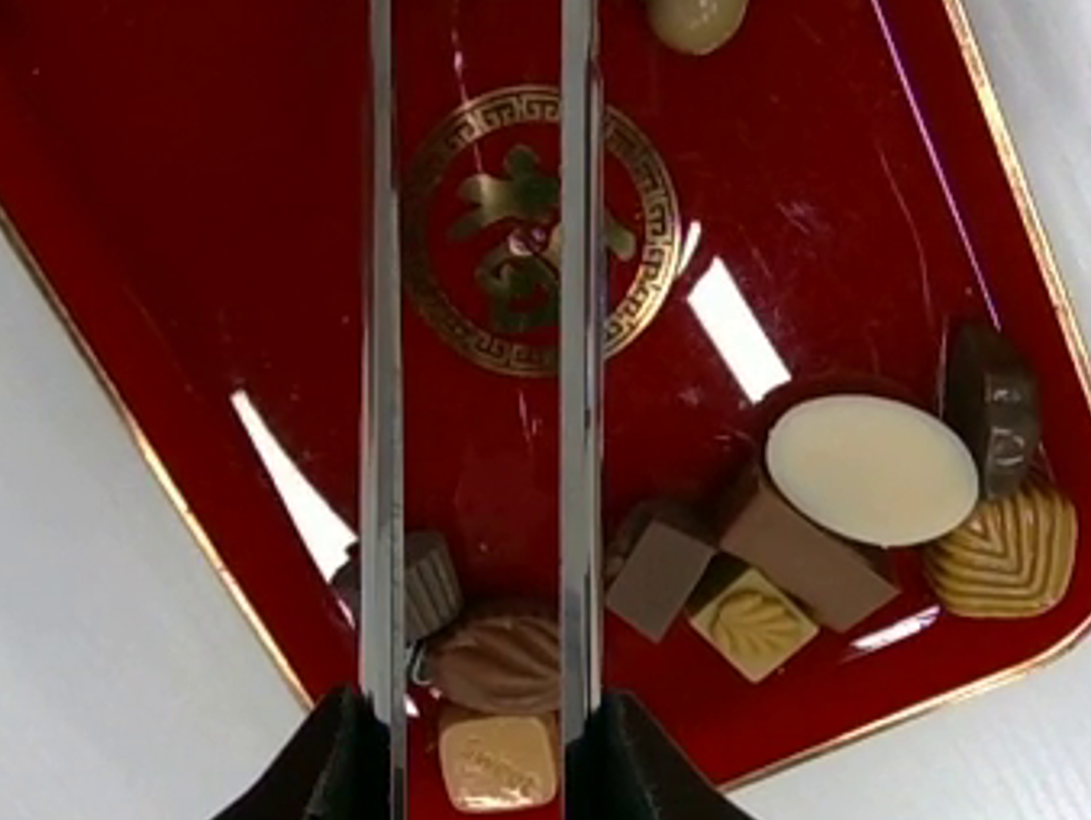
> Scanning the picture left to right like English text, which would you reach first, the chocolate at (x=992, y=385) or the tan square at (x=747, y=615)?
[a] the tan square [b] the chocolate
[a]
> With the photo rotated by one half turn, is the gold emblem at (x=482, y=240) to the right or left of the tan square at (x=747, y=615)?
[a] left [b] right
[b]
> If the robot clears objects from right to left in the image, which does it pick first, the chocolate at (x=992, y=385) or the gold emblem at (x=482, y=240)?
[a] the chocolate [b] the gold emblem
[a]
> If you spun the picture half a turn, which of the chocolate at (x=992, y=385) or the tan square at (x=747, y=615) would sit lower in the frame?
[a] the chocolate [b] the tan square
[a]
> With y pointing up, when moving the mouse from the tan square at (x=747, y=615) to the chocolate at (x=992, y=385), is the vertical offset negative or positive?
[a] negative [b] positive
[b]
